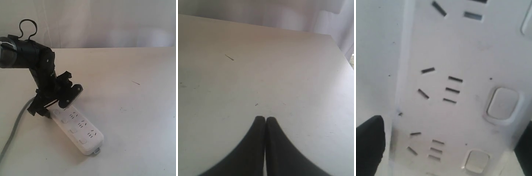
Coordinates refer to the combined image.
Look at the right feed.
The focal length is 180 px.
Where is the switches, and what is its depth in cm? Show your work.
Position in the image: (502, 103)
Endpoints: (491, 98), (514, 109)
Span in the image = √((514 - 491)² + (109 - 98)²) = 25 px
Actual span ≈ 1.2 cm
Depth = focal length · actual span / span in the image = 180 · 1.2 / 25 = 8.6 cm
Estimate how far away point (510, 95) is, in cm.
8.3
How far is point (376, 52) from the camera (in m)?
0.133
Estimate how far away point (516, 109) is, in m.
0.086
